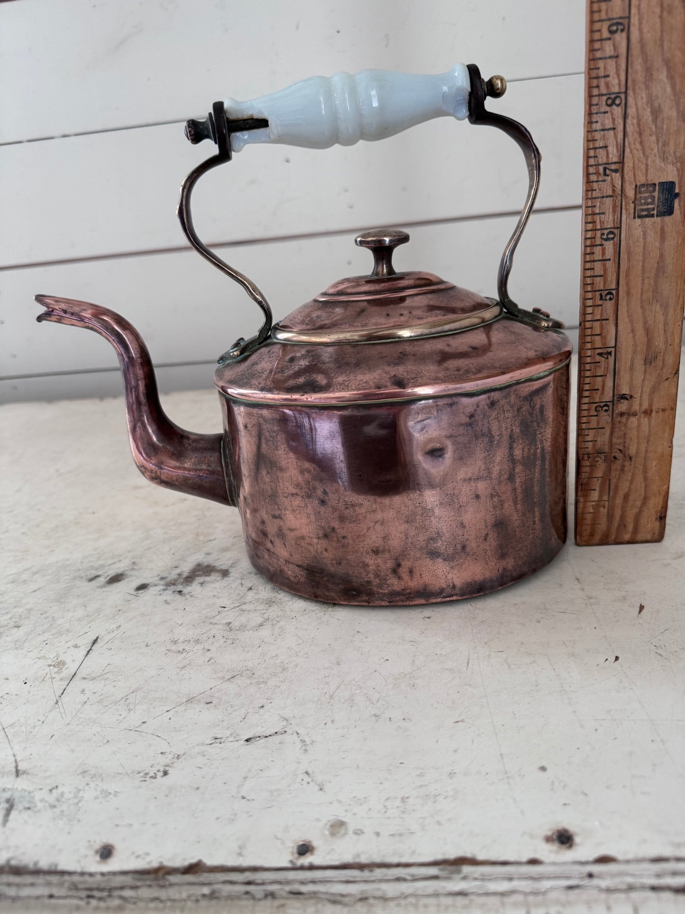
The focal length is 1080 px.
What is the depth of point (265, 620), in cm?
42.9
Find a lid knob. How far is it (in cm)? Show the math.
Location: (382, 248)
Edge pixels: (380, 277), (383, 228)
Apparent span = √((383 − 380)² + (277 − 228)²) = 49 px
True span ≈ 2.0 cm
Distance from the camera = focal length × true span / apparent span = 1080 × 2.0 / 49 = 44.1 cm
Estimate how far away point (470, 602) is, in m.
0.425
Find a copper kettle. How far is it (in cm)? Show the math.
Location: (369, 389)
Edge pixels: (303, 82), (416, 601)
Apparent span = √((416 − 303)² + (601 − 82)²) = 531 px
True span ≈ 20.5 cm
Distance from the camera = focal length × true span / apparent span = 1080 × 20.5 / 531 = 41.7 cm
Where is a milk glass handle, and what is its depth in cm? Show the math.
Location: (351, 107)
Edge pixels: (229, 120), (469, 90)
Apparent span = √((469 − 229)² + (120 − 90)²) = 242 px
True span ≈ 9.3 cm
Distance from the camera = focal length × true span / apparent span = 1080 × 9.3 / 242 = 41.5 cm
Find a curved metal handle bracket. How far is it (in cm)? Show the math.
Location: (528, 206)
Edge pixels: (473, 63), (534, 325)
Apparent span = √((534 − 473)² + (325 − 63)²) = 269 px
True span ≈ 10.7 cm
Distance from the camera = focal length × true span / apparent span = 1080 × 10.7 / 269 = 43.0 cm
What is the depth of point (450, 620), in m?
0.415
